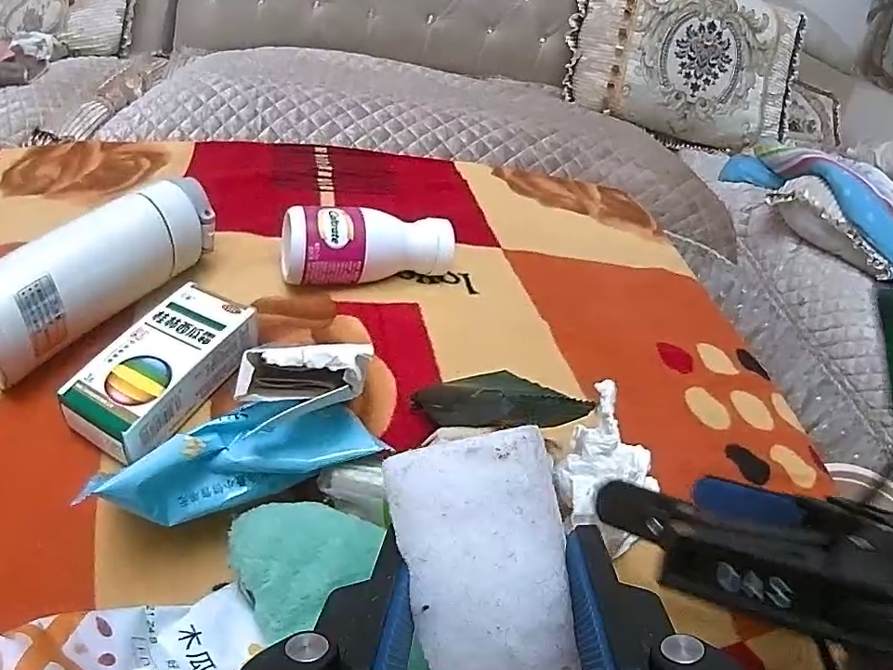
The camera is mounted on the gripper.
The white sponge block at (477, 518) sits 10 centimeters from the camera.
Edge to edge, the pink-labelled bottle at (332, 244) spans 5 centimeters.
The z-distance from the camera to the blue wrapper at (259, 450) is 19 centimeters.
The scene depth at the pink-labelled bottle at (332, 244) is 32 centimeters.
